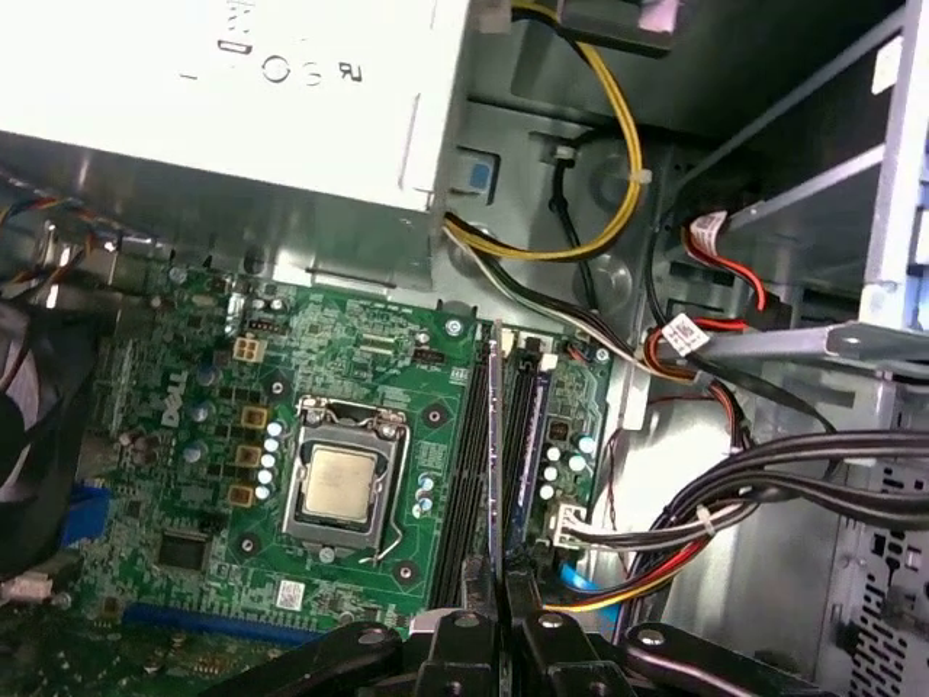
Before the grasp: does the processor socket at (353, 449) fit within a 8 cm grip aperture?

yes

